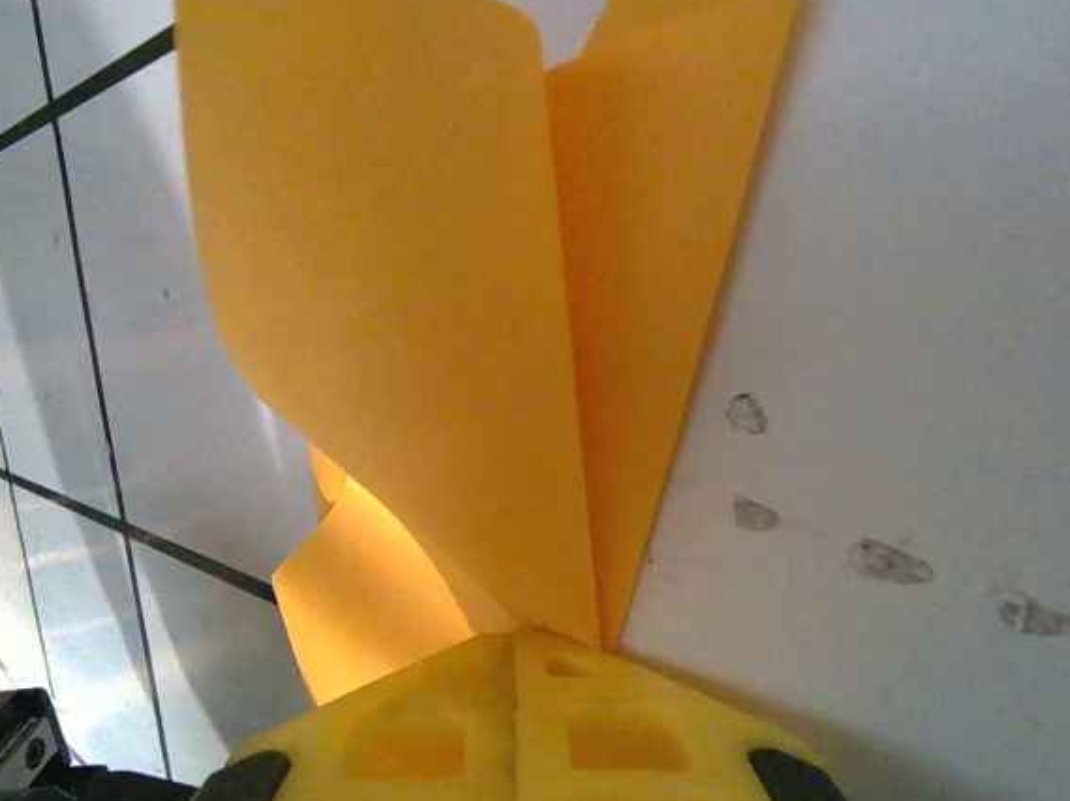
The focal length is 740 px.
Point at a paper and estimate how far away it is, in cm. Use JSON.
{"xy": [466, 250], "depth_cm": 6.7}
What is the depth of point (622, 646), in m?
0.084
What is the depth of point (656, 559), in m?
0.079
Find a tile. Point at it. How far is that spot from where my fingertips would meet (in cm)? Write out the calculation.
Where the fingertips would meet: at (513, 673), depth: about 9.3 cm
Tile: at (216, 471), depth: about 14.5 cm
Ahead = object depth - fingertip depth = 14.5 - 9.3 = 5.2 cm
Right of the fingertips: about -5.7 cm
Down from the fingertips: about -2.0 cm
Total distance = sqrt(ahead^2 + right^2 + down^2) = sqrt(5.2^2 + (-5.7)^2 + (-2.0)^2) = 8.0 cm
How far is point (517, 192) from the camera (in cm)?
6.7
